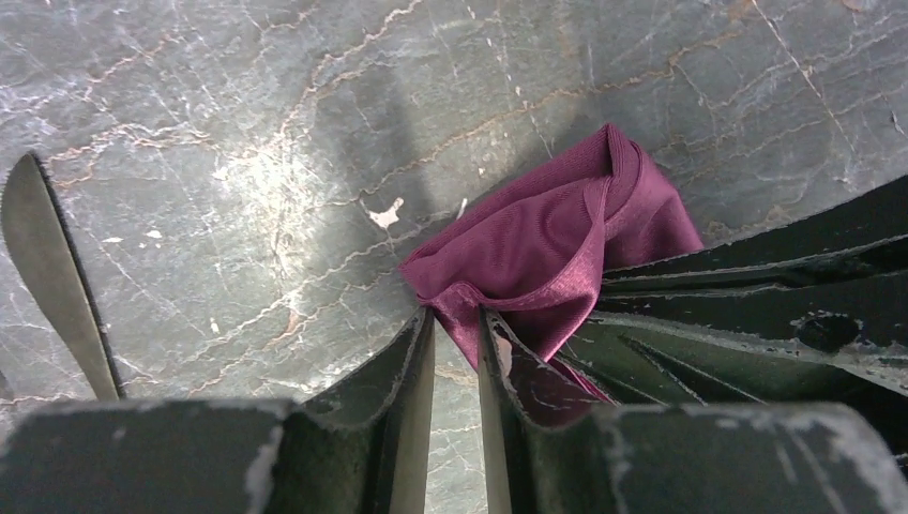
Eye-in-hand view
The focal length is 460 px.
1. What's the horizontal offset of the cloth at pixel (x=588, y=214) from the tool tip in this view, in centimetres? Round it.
4cm to the right
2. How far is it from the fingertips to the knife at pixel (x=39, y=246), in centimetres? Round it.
12cm
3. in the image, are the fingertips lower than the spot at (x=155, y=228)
yes
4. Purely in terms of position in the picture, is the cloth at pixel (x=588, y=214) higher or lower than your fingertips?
higher
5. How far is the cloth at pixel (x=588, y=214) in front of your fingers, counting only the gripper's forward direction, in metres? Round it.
0.01m
